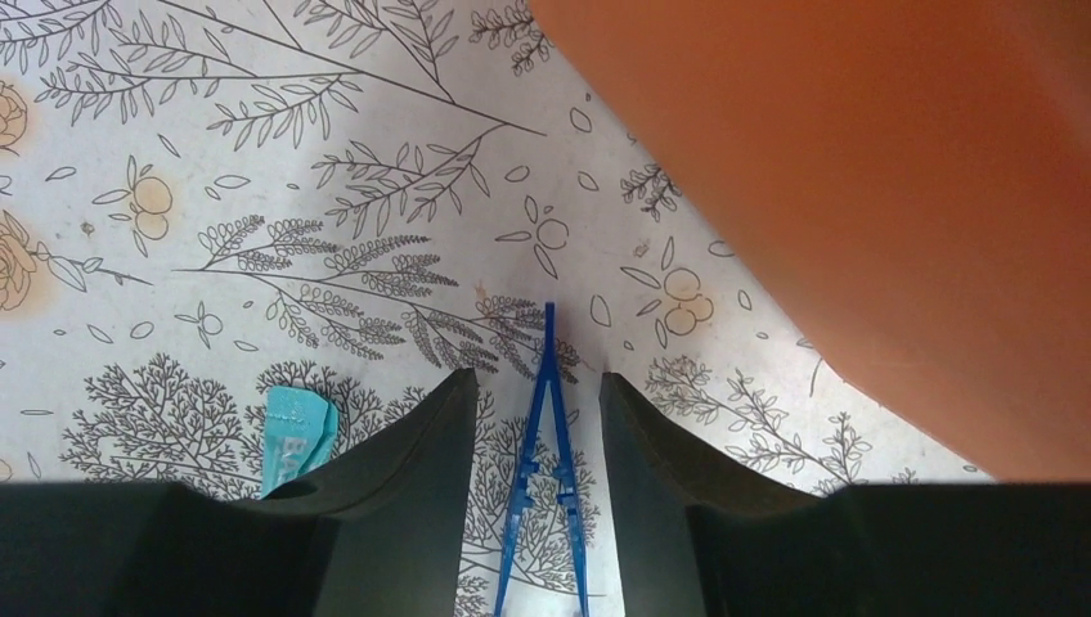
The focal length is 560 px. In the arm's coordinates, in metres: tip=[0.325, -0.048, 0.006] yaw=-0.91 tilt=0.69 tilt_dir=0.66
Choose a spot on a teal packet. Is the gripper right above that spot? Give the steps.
Teal packet: pixel (301, 414)
Going straight down, the gripper lands at: (540, 381)
Gap right in the image: about -0.067 m
Gap up in the image: about -0.010 m
Image right, in the arm's axes = (cos(yaw), sin(yaw)) = (cos(-0.91), sin(-0.91)) = (0.614, -0.790)
Image up, in the arm's axes = (-sin(yaw), cos(yaw)) = (0.790, 0.614)
Move = gap right * image right + gap up * image up = -0.067 * (0.614, -0.790) + (-0.010) * (0.790, 0.614) = (-0.049, 0.047) m
New position = tip + move = (0.325, -0.048) + (-0.049, 0.047) = (0.276, -0.001) m
Distance to move = sqrt((-0.049)^2 + 0.047^2) = 0.068 m
Lined up (within 0.02 m)? 0.068 >= 0.02, so no
